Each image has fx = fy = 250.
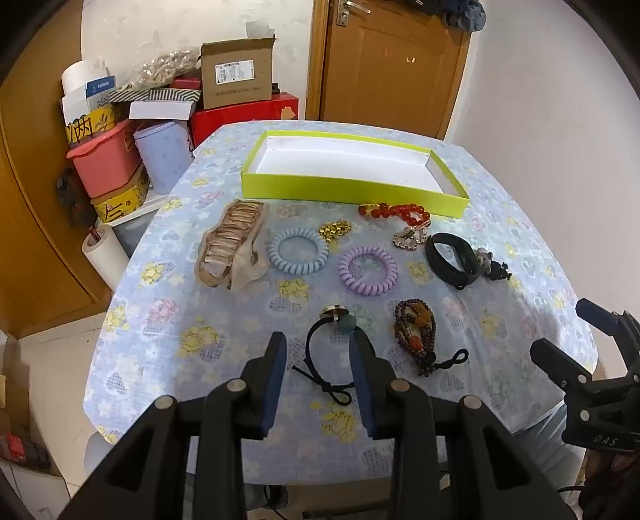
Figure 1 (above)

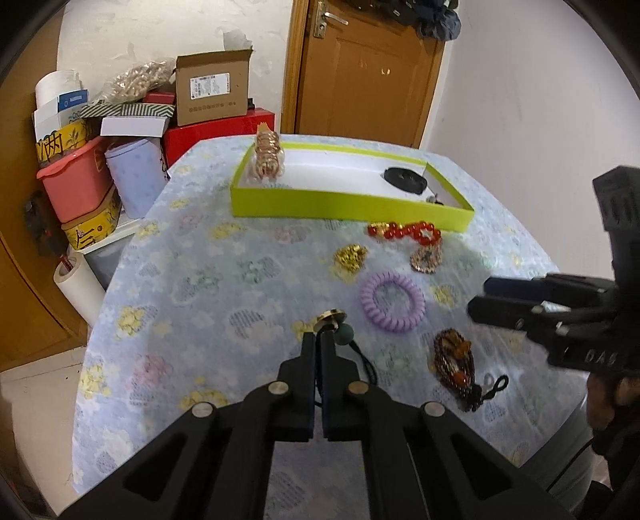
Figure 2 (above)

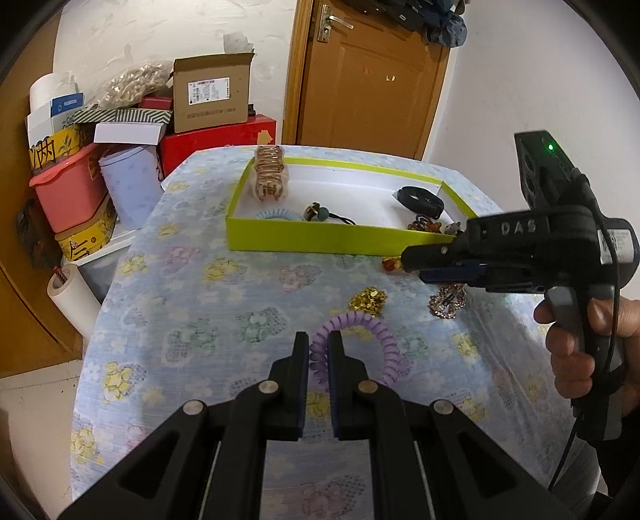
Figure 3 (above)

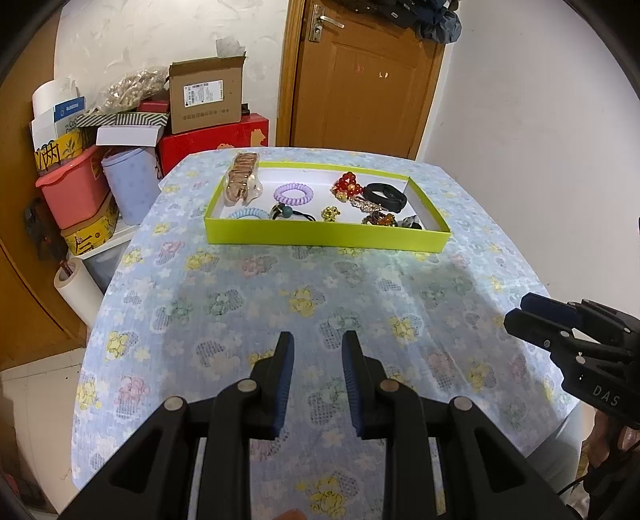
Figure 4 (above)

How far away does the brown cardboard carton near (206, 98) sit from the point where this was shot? about 0.586 m
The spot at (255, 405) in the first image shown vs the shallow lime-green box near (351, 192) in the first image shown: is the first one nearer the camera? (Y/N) Y
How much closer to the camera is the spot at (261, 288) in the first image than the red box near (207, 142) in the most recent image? 0.497 m
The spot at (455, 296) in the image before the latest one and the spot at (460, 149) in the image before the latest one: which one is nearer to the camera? the spot at (455, 296) in the image before the latest one
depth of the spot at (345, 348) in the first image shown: about 0.169 m
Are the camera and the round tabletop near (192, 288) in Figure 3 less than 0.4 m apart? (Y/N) Y
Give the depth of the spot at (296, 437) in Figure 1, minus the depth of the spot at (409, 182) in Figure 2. -0.182 m
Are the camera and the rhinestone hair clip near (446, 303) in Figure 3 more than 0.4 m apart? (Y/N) N
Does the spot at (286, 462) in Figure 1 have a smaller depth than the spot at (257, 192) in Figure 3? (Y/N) Y
